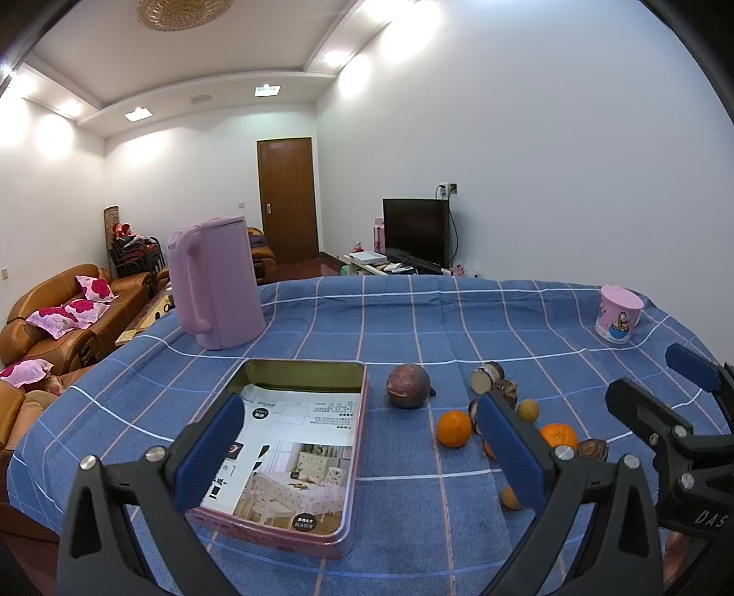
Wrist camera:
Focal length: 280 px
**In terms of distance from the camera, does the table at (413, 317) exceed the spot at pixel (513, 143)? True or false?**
False.

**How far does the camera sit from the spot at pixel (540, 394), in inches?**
11.2 inches from the camera.

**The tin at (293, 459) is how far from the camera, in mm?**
The depth is 234 millimetres.

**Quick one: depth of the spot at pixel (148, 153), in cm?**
About 281.9 centimetres from the camera.

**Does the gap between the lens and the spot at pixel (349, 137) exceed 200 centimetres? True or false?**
True.

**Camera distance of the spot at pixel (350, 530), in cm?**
It's roughly 14.0 centimetres from the lens.

